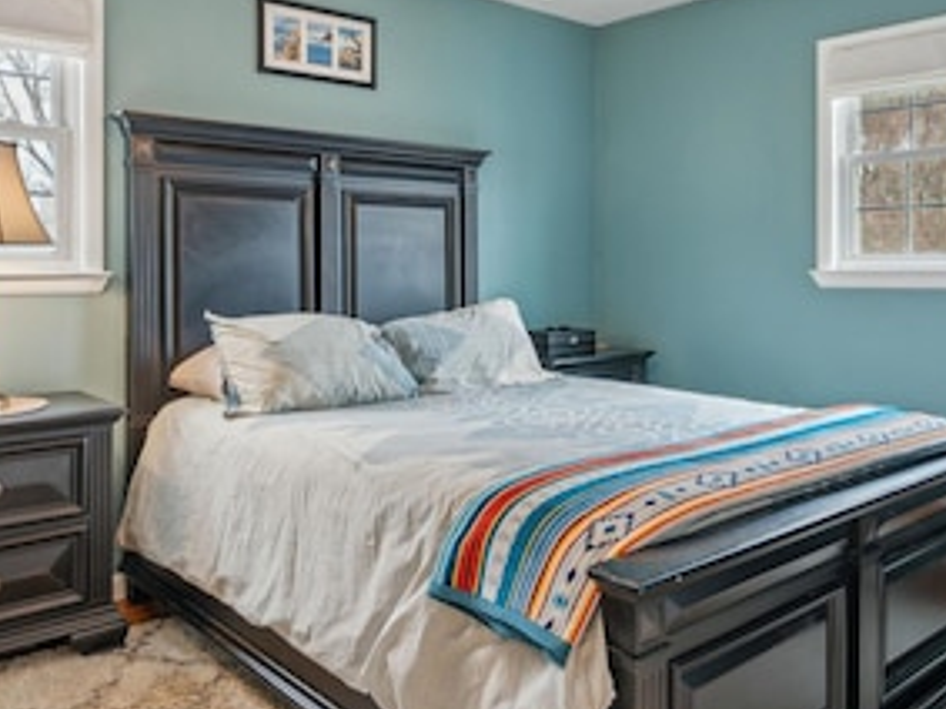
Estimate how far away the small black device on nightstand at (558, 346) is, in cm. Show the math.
Opposite edges: (534, 349), (597, 338)
True span ~ 31.9 cm
Span in the image = sqrt((597 - 534)**2 + (349 - 338)**2) = 64 px
Focal length ~ 910 px
Distance = focal length * true span / span in the image = 910 * 31.9 / 64 = 453.6 cm
